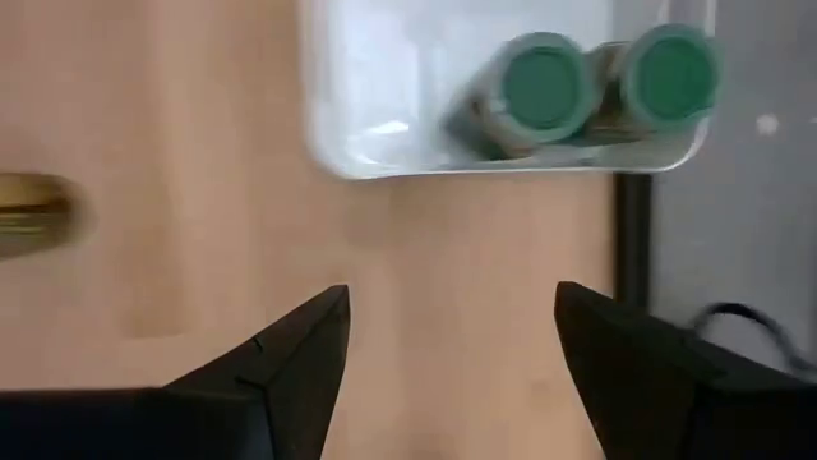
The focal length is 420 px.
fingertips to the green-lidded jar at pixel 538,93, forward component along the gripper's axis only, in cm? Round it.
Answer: 8 cm
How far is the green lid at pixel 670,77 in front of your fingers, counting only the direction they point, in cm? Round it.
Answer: 9 cm
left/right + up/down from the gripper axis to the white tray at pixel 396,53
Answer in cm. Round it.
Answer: 2 cm to the left / 7 cm up
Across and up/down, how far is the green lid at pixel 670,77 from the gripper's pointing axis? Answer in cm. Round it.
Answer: 10 cm to the right / 6 cm up
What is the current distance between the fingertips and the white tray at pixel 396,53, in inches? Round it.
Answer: 8 in
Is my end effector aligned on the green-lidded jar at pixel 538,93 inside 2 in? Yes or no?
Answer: no
